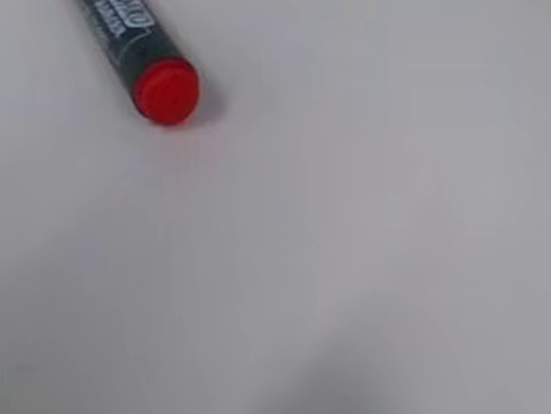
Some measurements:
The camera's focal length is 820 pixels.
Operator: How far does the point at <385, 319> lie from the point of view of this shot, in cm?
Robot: 16.7 centimeters
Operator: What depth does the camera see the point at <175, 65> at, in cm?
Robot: 20.5 centimeters
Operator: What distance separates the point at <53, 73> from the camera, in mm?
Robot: 236 millimeters
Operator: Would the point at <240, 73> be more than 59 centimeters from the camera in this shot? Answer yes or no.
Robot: No
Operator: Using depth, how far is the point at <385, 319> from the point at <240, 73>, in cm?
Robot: 9.9 centimeters
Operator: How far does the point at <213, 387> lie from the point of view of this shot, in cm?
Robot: 15.4 centimeters
